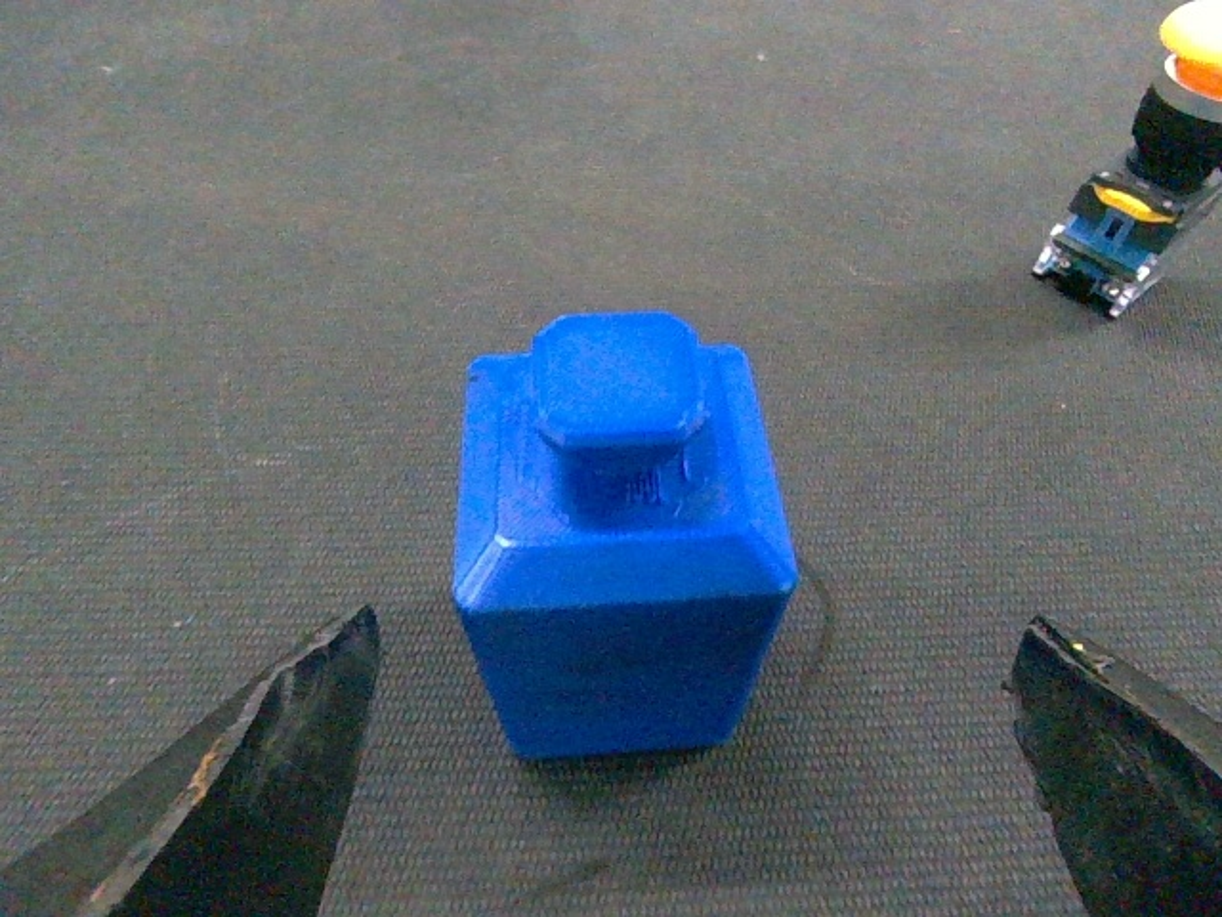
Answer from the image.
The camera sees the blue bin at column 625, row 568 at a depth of 10.0 centimeters.
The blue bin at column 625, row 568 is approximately 4.4 centimeters in width.
